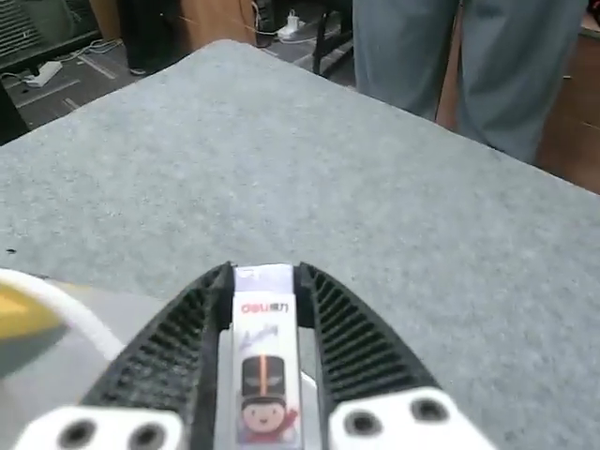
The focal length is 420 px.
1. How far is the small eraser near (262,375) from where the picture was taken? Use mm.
The camera is 116 mm from the small eraser near (262,375).
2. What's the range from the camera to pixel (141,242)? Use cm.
Approximately 41.5 cm.
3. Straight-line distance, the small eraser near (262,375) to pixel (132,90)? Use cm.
Close to 59.0 cm.
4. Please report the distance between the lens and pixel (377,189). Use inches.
Approximately 17.6 in.
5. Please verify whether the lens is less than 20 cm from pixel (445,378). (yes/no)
no
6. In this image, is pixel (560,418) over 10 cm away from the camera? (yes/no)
yes
